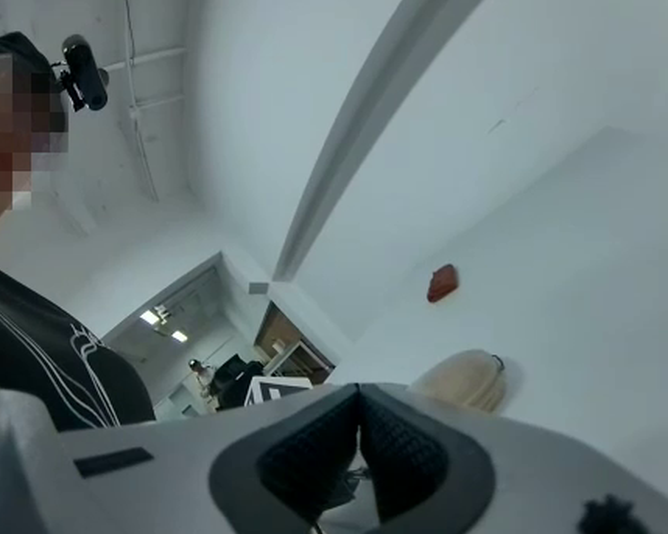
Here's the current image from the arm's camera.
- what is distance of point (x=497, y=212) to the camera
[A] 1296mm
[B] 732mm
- B
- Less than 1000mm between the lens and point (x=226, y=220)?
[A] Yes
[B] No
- B
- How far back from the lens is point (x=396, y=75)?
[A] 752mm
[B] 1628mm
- A
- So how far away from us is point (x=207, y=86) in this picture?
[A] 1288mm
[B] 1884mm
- A
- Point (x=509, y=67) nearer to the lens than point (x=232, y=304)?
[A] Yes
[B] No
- A
